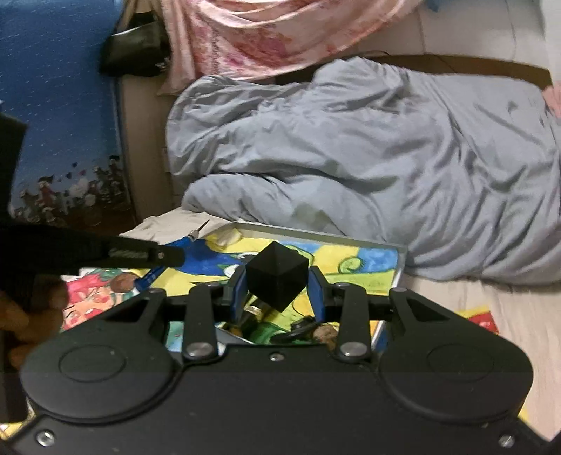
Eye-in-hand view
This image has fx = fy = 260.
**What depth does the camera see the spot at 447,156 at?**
Approximately 0.384 metres.

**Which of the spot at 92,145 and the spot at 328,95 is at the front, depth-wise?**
Should be the spot at 328,95.

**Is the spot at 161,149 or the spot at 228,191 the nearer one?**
The spot at 228,191.

